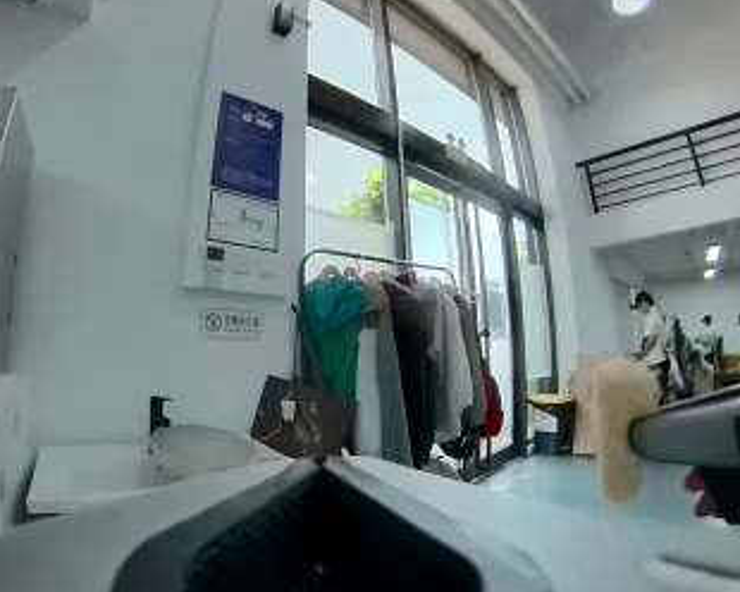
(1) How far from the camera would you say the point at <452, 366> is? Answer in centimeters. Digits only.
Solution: 157.0
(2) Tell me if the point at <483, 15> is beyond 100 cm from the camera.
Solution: Yes.
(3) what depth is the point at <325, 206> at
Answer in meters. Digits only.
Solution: 2.098
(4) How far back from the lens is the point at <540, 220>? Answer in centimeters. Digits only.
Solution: 420.1
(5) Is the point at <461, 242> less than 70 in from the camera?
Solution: No.
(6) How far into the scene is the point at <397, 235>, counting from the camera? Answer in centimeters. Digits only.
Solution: 240.6
